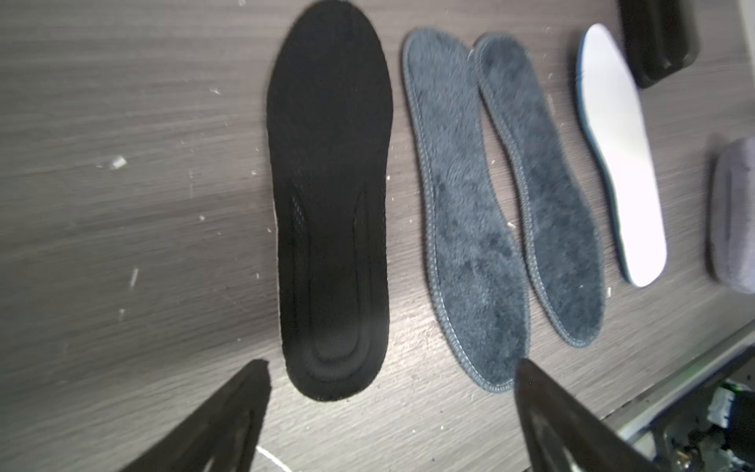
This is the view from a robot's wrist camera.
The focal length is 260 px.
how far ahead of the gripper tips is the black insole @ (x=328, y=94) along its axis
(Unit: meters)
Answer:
0.125 m.
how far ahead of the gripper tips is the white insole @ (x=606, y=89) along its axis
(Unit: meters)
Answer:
0.208 m.
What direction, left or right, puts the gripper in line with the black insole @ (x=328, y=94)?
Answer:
Left, judging by the image.
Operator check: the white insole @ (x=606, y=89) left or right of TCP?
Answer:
Right!
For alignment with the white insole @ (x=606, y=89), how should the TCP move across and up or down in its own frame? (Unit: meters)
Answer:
Move the gripper 0.205 m right and 0.085 m up.
